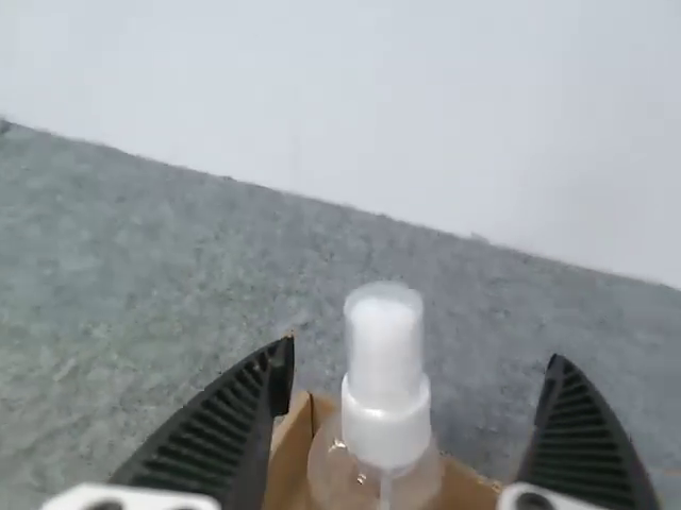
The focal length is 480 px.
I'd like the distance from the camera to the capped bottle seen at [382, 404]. 4.5 inches.
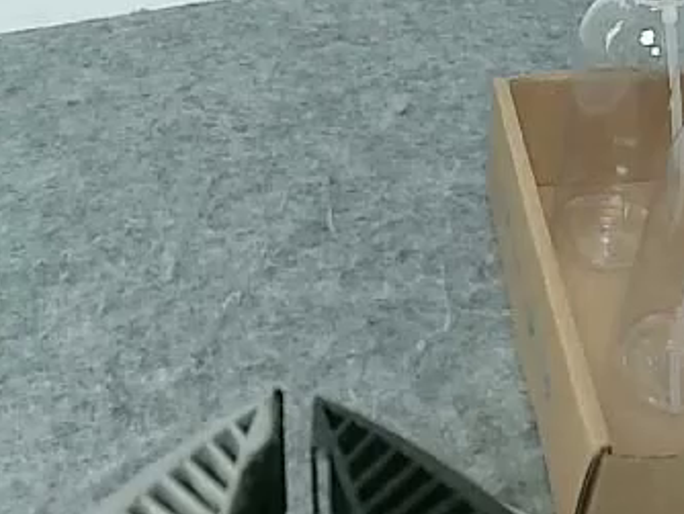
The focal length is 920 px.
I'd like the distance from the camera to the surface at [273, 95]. 18.2 inches.
